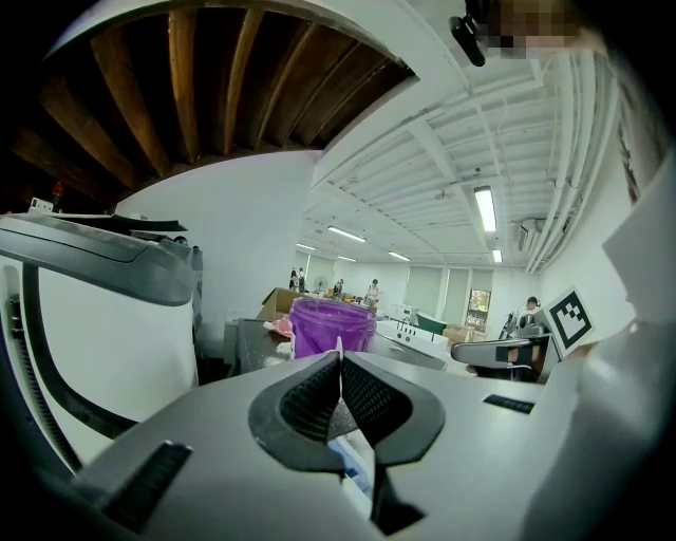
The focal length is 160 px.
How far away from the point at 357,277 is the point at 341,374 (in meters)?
5.81

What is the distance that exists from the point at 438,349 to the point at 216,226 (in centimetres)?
340.5

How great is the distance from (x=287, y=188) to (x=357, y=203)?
1658 millimetres

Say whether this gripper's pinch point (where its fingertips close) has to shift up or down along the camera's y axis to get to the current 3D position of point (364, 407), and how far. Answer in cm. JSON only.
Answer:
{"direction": "down", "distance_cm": 2.4}

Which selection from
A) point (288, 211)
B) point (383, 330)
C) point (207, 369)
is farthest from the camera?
point (383, 330)

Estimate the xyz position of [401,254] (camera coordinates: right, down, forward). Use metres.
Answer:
(2.130, -0.650, 4.961)

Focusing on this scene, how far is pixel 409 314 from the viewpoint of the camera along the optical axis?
5149 millimetres

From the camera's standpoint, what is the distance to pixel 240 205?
1.23 meters

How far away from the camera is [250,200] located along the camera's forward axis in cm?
127.7

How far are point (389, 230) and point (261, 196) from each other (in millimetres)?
3207

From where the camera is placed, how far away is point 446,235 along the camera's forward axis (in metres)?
3.18

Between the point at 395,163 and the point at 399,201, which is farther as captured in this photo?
the point at 399,201

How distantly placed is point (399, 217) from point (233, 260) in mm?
3085

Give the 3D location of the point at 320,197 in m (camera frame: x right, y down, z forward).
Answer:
(-0.307, -1.470, 2.853)

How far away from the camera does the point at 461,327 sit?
379.4cm

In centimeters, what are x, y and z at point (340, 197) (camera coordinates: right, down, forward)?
(6.8, -133.1, 258.8)

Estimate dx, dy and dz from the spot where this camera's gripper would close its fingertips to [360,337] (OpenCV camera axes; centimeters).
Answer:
(3.0, 4.8, 13.2)

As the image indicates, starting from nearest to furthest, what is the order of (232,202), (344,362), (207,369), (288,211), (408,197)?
1. (344,362)
2. (207,369)
3. (232,202)
4. (288,211)
5. (408,197)

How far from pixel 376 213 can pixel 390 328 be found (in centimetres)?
236.2

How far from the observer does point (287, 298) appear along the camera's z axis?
43.54 inches

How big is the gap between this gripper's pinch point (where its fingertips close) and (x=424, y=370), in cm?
5.6

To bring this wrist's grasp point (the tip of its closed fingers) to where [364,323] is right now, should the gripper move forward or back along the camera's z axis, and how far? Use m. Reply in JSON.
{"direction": "forward", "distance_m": 0.138}

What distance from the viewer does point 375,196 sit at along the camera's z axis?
2.57m

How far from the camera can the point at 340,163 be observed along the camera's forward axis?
1617mm

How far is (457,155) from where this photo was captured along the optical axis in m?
1.26

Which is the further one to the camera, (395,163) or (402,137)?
(395,163)

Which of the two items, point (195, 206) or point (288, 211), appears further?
point (288, 211)
